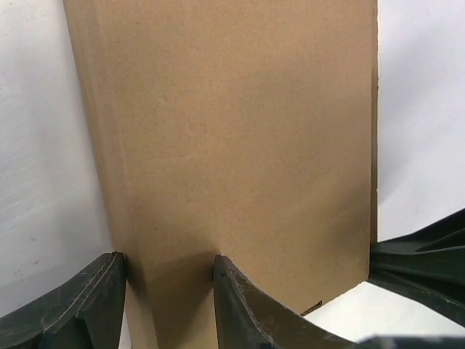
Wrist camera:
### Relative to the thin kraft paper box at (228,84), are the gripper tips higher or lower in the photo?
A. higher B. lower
B

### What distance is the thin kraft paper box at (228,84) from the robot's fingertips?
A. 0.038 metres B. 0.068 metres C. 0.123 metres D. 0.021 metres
B

